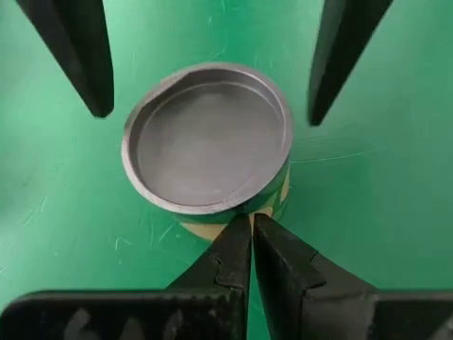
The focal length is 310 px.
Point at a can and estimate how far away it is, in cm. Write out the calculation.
Location: (207, 140)
Endpoints: (129, 178), (291, 121)
Span in the image = √((291 - 129)² + (178 - 121)²) = 172 px
Actual span ≈ 5.7 cm
Distance from the camera = focal length · actual span / span in the image = 310 · 5.7 / 172 = 10.3 cm
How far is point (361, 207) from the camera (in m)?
0.143
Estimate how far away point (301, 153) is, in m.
0.160
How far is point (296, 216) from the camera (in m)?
0.147
